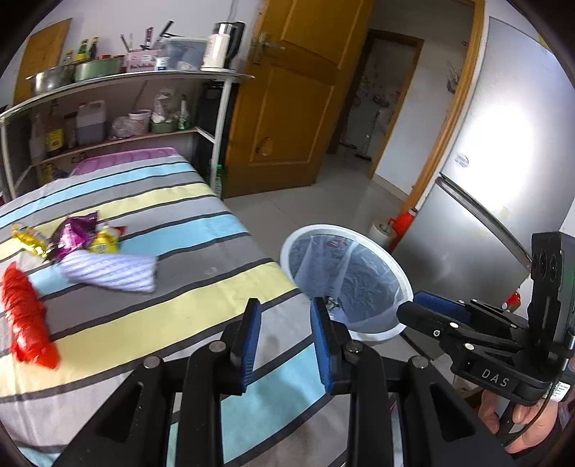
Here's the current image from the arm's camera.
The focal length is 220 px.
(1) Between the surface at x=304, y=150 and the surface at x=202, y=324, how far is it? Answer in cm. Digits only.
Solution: 146.5
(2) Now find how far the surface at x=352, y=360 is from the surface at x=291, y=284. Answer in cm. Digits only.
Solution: 17.2
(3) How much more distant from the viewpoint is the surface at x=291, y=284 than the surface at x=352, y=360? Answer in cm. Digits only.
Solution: 17.2
